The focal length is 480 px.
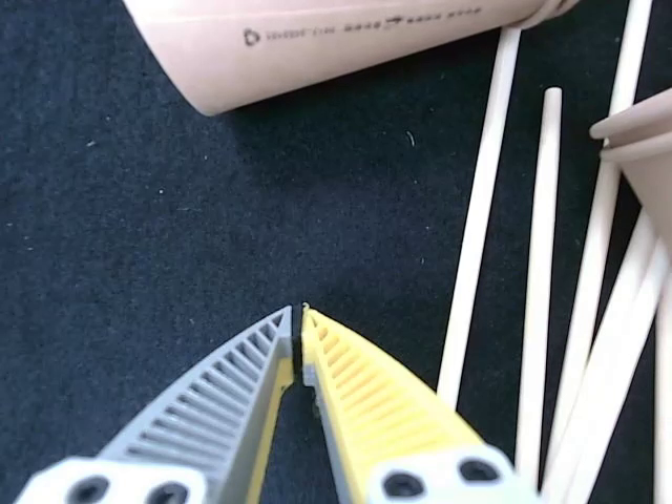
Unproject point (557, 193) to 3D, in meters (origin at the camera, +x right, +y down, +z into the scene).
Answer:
(0.066, -0.015, 0.137)

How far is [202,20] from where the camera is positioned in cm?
9.5

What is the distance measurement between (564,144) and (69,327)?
14.9 cm

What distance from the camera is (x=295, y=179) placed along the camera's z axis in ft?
0.45

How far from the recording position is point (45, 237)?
135 millimetres

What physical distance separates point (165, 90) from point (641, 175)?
0.13m

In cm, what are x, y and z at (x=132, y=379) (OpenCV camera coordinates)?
(-5.3, 3.7, 13.2)

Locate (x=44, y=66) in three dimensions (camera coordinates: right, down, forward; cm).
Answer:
(-8.1, -5.2, 13.9)

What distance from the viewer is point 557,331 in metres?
0.13

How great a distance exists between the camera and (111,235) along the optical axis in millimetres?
135

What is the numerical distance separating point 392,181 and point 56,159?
96mm

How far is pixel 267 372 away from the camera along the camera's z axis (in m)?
0.10

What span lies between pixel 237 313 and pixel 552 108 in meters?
0.11

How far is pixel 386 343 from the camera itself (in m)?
0.13

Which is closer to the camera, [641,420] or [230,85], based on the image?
[230,85]

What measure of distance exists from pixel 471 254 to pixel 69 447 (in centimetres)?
12.3

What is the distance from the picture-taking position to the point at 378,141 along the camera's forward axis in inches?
5.43

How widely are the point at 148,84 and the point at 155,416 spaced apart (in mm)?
97

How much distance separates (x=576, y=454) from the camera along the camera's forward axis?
128mm

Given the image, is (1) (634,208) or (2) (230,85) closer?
(2) (230,85)
